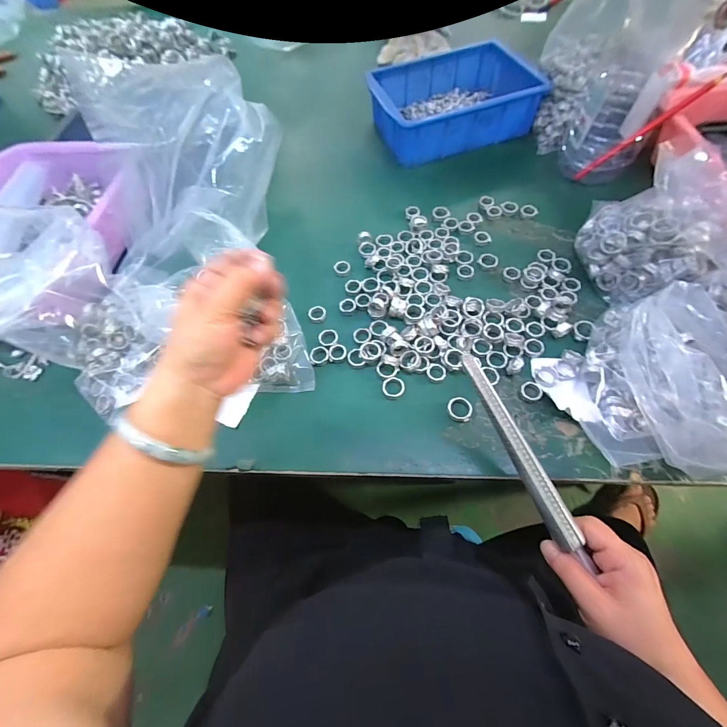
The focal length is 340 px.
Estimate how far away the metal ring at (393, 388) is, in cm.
36.0
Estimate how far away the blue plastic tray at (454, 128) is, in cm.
55.5
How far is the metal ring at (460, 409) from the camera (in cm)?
34.4
